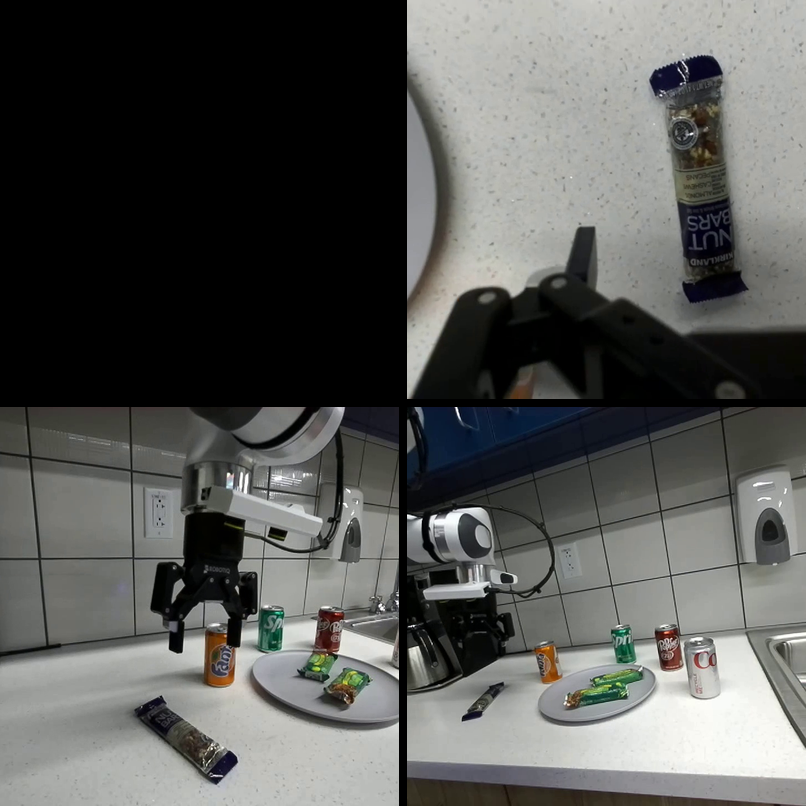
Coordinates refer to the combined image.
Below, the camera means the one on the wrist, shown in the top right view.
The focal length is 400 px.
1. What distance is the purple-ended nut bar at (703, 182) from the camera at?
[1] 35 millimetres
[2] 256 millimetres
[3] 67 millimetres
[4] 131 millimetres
2
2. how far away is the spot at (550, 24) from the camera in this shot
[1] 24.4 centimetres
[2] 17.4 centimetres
1
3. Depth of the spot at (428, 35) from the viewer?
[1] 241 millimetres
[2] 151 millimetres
1
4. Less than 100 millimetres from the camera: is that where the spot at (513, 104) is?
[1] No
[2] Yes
1
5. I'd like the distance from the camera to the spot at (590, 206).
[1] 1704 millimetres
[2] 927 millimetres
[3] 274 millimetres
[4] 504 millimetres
3
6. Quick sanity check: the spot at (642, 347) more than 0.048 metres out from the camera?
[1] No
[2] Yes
2
